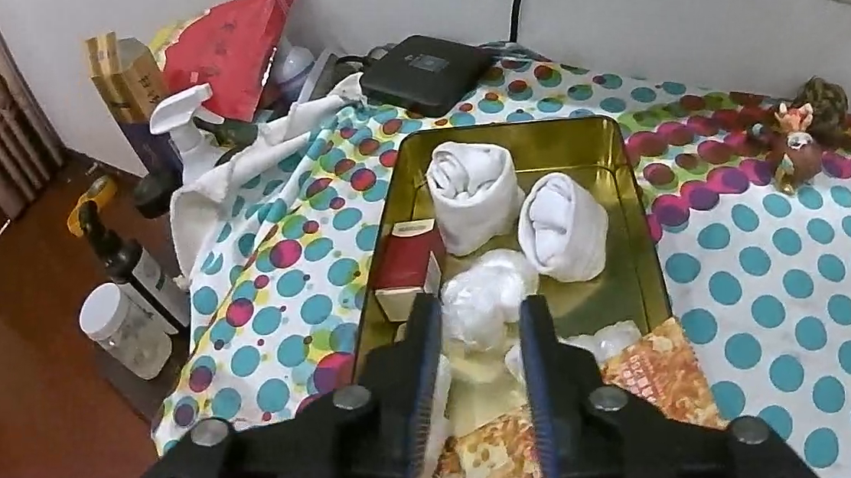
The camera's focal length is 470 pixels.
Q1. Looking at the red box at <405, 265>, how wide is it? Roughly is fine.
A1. 4 cm

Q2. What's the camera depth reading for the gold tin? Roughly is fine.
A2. 29 cm

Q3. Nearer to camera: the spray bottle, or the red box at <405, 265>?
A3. The red box

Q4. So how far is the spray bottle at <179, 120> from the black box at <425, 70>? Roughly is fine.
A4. 26 cm

